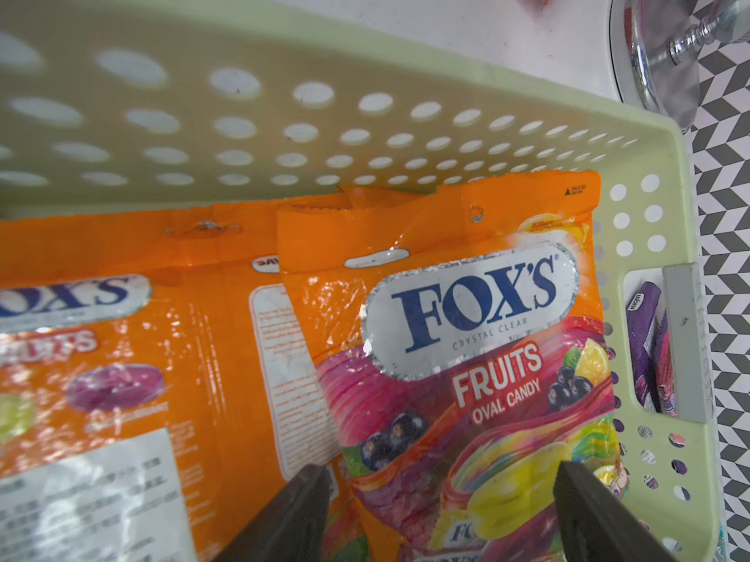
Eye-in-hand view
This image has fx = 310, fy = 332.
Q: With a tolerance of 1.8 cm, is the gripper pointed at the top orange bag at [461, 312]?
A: No
